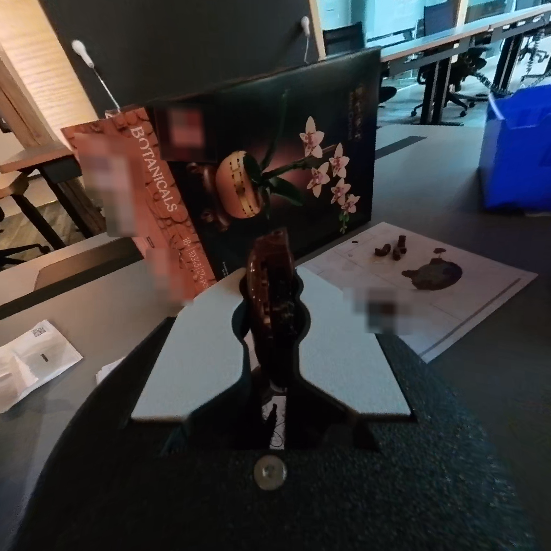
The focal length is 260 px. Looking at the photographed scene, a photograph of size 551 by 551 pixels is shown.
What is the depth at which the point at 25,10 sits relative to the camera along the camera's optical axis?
23.9 centimetres

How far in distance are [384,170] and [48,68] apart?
509mm

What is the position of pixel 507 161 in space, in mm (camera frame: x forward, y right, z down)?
(301, 253, -122)

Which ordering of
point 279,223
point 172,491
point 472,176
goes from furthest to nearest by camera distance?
point 472,176
point 279,223
point 172,491

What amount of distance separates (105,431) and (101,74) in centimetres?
34.2

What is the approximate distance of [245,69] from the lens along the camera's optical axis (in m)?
0.33

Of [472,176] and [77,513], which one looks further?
[472,176]

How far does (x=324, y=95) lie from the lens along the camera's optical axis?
0.26 m

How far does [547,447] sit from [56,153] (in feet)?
6.06

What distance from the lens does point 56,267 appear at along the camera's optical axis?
45.6cm

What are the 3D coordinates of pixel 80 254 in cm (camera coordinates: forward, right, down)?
(48.3, -36.0, -3.7)

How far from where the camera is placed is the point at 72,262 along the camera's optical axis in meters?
0.46

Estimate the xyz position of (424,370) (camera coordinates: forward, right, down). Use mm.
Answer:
(73, 41, 27)

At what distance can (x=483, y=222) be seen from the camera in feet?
1.10

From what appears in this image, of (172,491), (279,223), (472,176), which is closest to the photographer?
(172,491)

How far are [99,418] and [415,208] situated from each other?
17.01 inches

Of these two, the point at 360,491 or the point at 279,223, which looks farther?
the point at 279,223

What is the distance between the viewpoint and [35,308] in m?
0.36

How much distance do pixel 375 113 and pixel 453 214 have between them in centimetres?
17.1

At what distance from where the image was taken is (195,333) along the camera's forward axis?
0.09m

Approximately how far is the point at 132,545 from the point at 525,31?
4.18 m

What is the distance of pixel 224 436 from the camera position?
0.18 meters
